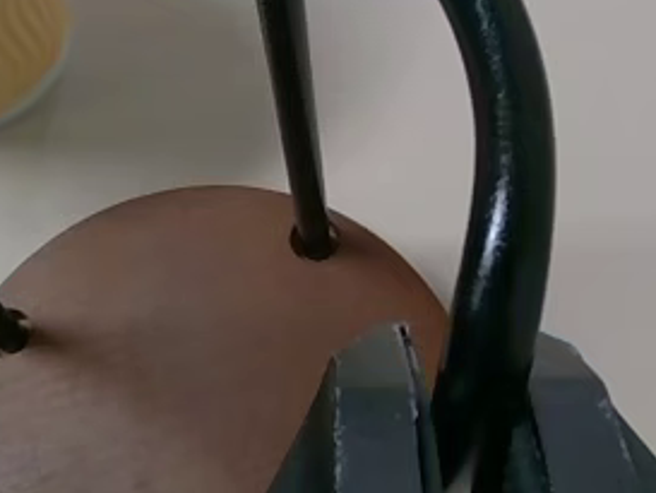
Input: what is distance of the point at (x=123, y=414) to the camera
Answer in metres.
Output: In camera coordinates, the point at (x=123, y=414) has a depth of 0.170m.
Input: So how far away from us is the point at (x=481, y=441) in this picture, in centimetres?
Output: Measured from the camera, the point at (x=481, y=441) is 7.7cm away.
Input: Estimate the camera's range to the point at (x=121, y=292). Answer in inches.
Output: The estimated depth of the point at (x=121, y=292) from the camera is 7.4in.
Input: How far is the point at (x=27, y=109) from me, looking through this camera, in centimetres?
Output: The z-distance from the camera to the point at (x=27, y=109) is 22.1cm.
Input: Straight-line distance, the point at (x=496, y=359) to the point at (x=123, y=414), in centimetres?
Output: The straight-line distance between the point at (x=496, y=359) and the point at (x=123, y=414) is 10.9cm.
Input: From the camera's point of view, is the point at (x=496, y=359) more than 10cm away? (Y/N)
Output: N
